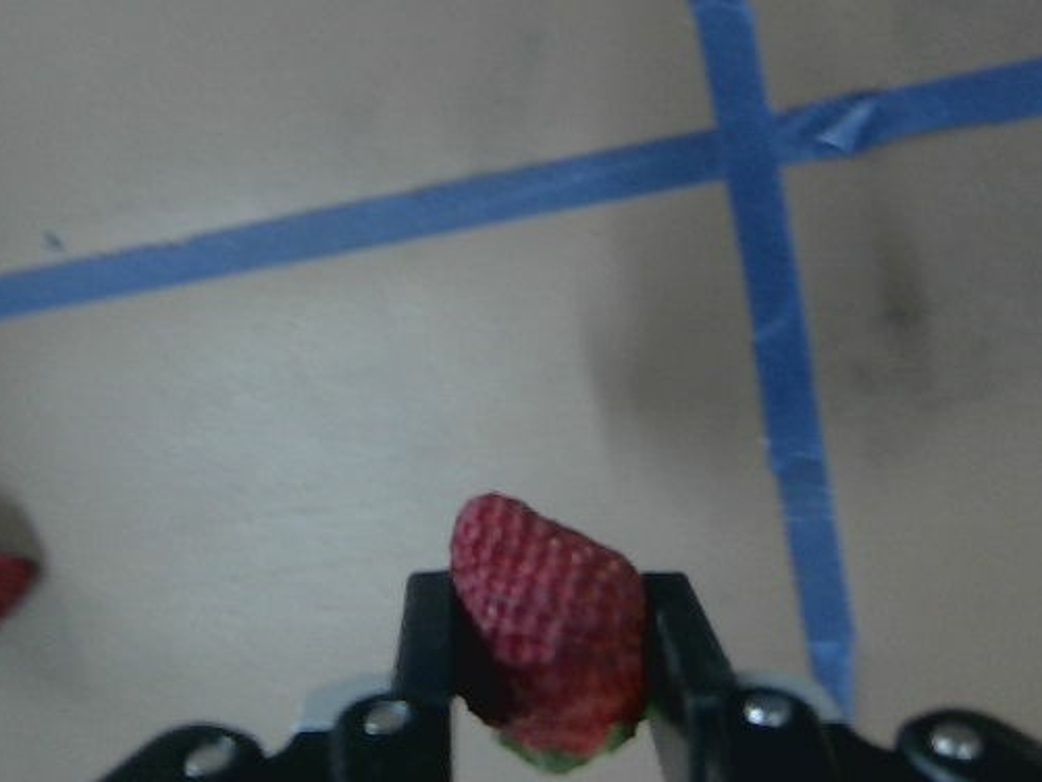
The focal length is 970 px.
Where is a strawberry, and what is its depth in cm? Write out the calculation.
Location: (552, 600)
Edges: (477, 632), (643, 632)
Size in pixels = 643 - 477 = 166 px
Actual size ≈ 2.4 cm
Distance from the camera = focal length · actual size / size in pixels = 970 · 2.4 / 166 = 14.0 cm
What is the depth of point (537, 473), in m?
0.202
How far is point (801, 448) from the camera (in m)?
0.190
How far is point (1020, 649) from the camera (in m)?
0.190
